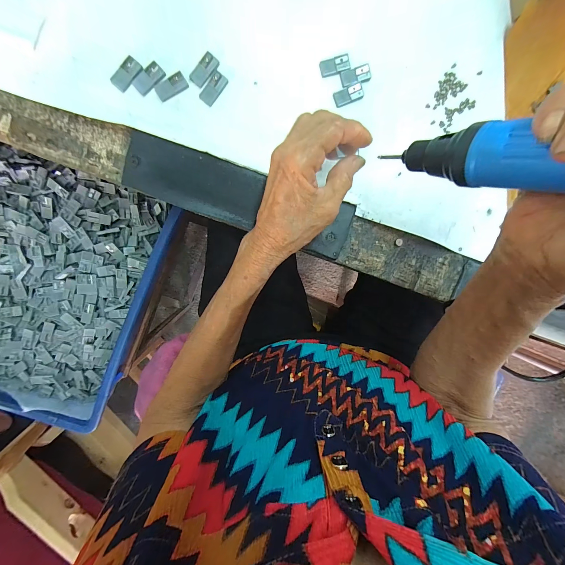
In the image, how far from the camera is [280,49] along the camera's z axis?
243mm

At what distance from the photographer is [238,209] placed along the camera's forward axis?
0.806ft

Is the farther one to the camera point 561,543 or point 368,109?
point 368,109

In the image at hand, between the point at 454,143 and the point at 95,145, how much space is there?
284 millimetres

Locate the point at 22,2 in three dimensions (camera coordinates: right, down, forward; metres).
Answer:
(-0.216, -0.233, 0.218)

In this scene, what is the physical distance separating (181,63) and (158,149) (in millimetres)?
81

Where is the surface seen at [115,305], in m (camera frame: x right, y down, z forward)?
(-0.239, 0.033, 0.375)

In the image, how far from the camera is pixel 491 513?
0.544ft

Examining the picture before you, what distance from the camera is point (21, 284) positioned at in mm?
366

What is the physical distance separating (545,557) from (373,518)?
95 millimetres

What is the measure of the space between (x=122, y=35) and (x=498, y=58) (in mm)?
362

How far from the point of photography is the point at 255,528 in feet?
0.503

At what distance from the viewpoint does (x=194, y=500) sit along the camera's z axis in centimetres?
17.3

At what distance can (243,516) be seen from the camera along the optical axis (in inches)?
6.53

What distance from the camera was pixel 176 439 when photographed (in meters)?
0.215

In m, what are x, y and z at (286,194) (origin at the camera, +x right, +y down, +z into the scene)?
(0.003, -0.064, 0.189)

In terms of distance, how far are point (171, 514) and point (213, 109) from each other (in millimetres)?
308

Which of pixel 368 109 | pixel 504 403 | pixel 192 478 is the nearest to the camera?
pixel 192 478

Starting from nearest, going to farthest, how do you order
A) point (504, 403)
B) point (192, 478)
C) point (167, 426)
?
point (192, 478) < point (167, 426) < point (504, 403)

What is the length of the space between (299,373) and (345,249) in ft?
0.458

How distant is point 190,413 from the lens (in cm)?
24.8

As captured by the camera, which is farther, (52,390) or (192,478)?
(52,390)

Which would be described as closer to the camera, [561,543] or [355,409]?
[561,543]
